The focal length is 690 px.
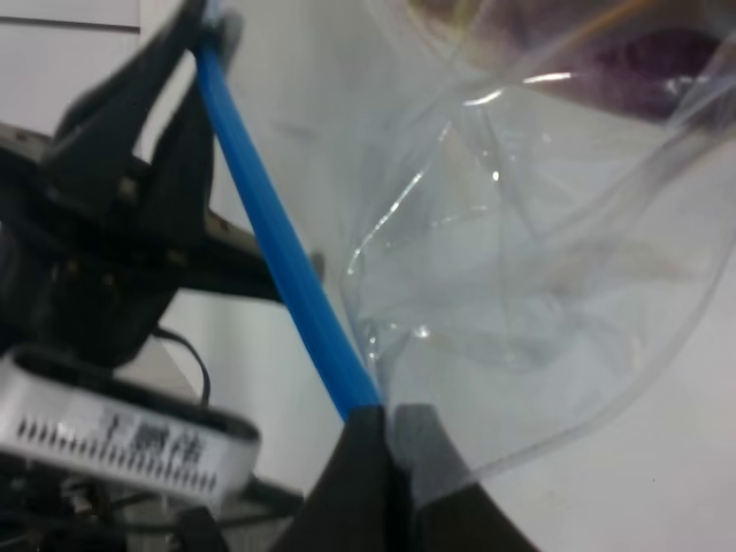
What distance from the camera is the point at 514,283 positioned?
332 millimetres

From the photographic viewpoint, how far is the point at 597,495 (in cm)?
29.9

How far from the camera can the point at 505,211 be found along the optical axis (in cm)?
33.7

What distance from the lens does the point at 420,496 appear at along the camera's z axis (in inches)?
3.51

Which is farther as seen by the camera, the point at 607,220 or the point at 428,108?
the point at 428,108

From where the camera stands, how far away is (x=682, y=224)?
0.27 metres

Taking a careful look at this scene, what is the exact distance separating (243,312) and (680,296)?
375 mm

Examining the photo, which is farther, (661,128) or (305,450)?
(305,450)

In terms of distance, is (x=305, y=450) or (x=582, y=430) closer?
(x=582, y=430)

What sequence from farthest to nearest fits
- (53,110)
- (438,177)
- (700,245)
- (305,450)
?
(53,110) > (305,450) > (438,177) > (700,245)

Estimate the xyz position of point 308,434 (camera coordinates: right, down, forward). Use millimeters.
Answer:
(-41, 111, 502)

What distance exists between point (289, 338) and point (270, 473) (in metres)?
0.12

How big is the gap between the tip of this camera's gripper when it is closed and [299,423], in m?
0.40

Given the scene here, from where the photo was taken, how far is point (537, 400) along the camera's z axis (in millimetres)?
322

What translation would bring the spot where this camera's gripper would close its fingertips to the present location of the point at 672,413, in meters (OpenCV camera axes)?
(0.113, 0.020, 0.148)

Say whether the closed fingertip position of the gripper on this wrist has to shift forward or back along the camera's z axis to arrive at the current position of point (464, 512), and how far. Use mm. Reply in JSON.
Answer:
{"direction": "back", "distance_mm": 35}

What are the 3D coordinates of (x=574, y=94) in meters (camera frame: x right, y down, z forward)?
(0.090, -0.080, 0.302)

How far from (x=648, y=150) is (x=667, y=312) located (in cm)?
6.5

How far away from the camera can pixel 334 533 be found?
3.17 inches

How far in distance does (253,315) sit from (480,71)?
0.950ft

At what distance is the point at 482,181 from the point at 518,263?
47 millimetres

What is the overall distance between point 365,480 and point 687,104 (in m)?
0.23

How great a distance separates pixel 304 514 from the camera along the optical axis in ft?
0.28

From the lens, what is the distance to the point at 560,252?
1.024 feet

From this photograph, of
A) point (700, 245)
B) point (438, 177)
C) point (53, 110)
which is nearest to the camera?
point (700, 245)

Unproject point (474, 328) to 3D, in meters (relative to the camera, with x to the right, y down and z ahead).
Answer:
(0.055, 0.024, 0.346)

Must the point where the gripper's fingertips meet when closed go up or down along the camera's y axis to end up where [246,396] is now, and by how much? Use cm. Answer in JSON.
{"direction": "down", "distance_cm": 6.7}
